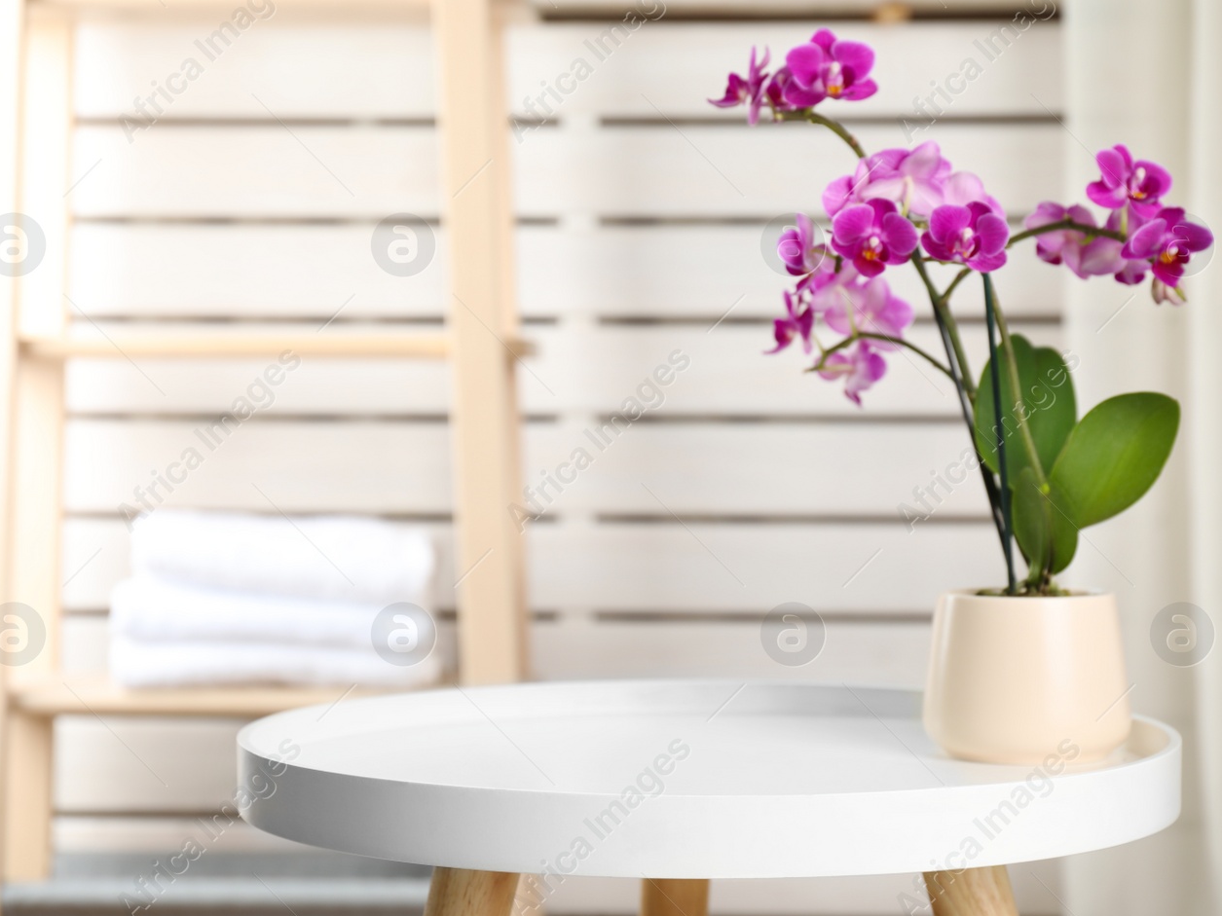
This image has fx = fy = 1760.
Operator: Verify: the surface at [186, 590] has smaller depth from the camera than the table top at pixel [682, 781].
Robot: no
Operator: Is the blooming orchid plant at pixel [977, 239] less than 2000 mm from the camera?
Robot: yes
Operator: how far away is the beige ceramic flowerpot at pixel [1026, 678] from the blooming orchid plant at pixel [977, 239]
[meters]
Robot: 0.25 m
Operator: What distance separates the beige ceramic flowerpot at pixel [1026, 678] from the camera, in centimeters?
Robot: 100 cm
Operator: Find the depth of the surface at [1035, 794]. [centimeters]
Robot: 90 cm
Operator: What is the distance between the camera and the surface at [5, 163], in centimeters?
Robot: 139 cm
